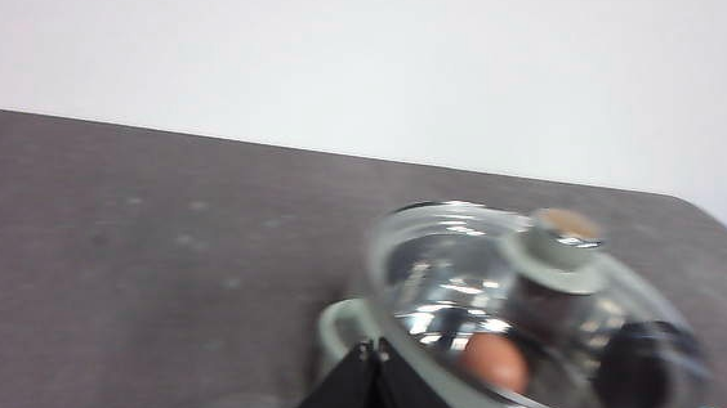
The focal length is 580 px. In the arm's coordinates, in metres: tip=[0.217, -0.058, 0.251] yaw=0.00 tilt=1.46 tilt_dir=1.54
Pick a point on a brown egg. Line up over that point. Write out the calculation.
Brown egg: at (490, 357)
Going straight down, the gripper lands: below the picture
Offset right in the picture: about 0.125 m
Offset up in the picture: about 0.221 m
Picture right, in the arm's axes = (cos(yaw), sin(yaw)) = (cos(0.00), sin(0.00)) = (1.000, 0.000)
Picture up, in the arm's axes = (-sin(yaw), cos(yaw)) = (0.000, 1.000)
Move = offset right * picture right + offset up * picture up = 0.125 * (1.000, 0.000) + 0.221 * (0.000, 1.000) = (0.125, 0.221) m
Target = tip + move = (0.217, -0.058) + (0.125, 0.221) = (0.342, 0.163) m
Distance to move = sqrt(0.125^2 + 0.221^2) = 0.254 m
Lined up already (within 0.02 m)? 0.254 >= 0.02, so no
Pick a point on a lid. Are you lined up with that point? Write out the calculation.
Lid: at (545, 290)
Going straight down, the gripper lands: below the picture
Offset right in the picture: about 0.130 m
Offset up in the picture: about 0.200 m
Picture right, in the arm's axes = (cos(yaw), sin(yaw)) = (cos(0.00), sin(0.00)) = (1.000, 0.000)
Picture up, in the arm's axes = (-sin(yaw), cos(yaw)) = (0.000, 1.000)
Move = offset right * picture right + offset up * picture up = 0.130 * (1.000, 0.000) + 0.200 * (0.000, 1.000) = (0.130, 0.200) m
Target = tip + move = (0.217, -0.058) + (0.130, 0.200) = (0.347, 0.142) m
Distance to move = sqrt(0.130^2 + 0.200^2) = 0.239 m
Lined up (within 0.02 m)? 0.239 >= 0.02, so no
